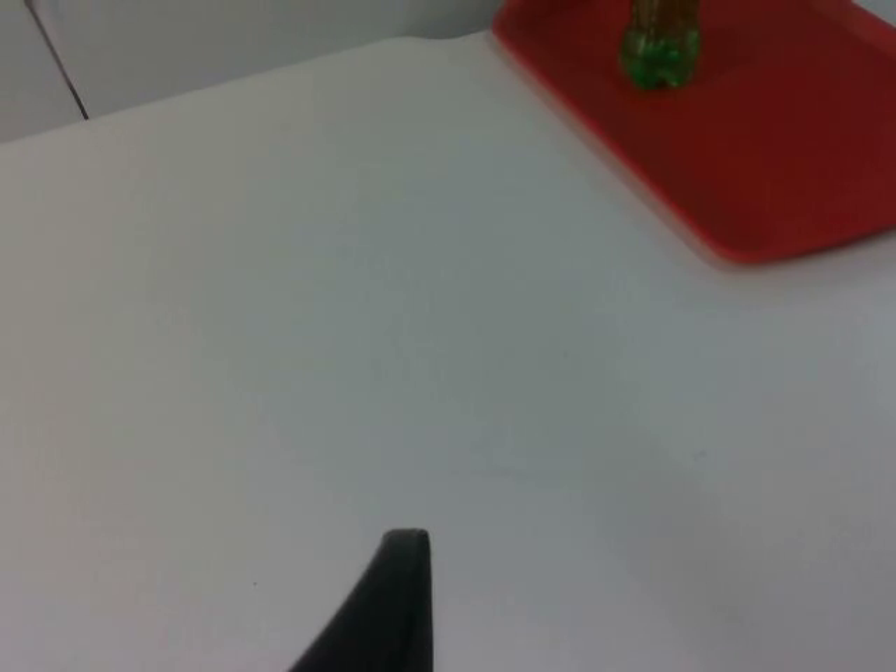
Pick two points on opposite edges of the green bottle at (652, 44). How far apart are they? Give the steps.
Actual span ≈ 5.6 cm
Opposite edges: (622, 44), (699, 44)
Apparent span = 699 - 622 = 77 px
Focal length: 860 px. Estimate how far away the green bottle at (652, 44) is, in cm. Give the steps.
Depth = focal length · actual span / apparent span = 860 · 5.6 / 77 = 62.5 cm
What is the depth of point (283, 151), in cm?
65.4
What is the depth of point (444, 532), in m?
0.433
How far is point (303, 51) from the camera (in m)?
0.726
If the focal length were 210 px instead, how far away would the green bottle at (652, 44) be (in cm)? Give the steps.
Depth = focal length · actual span / apparent span = 210 · 5.6 / 77 = 15.3 cm
